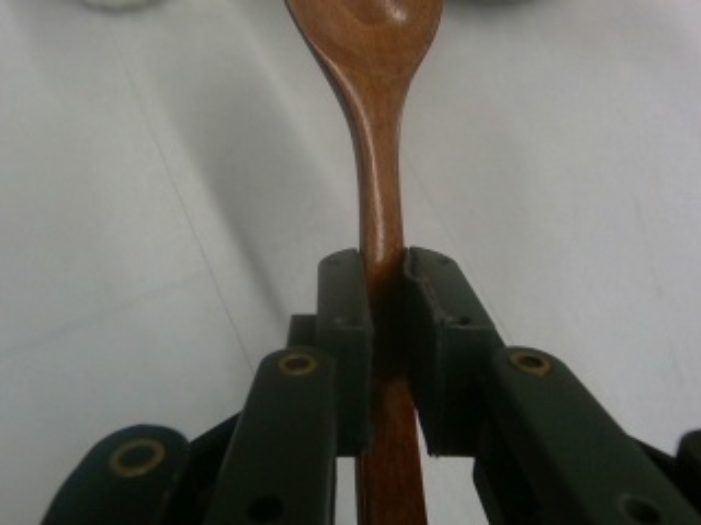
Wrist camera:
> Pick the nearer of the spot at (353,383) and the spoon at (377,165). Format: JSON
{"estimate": "spot at (353,383)"}
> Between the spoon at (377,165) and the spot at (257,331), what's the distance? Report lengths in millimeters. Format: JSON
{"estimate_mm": 96}
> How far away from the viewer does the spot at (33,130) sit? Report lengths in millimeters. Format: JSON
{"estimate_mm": 184}
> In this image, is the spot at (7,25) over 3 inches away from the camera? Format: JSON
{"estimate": true}
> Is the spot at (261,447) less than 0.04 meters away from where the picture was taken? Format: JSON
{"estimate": false}
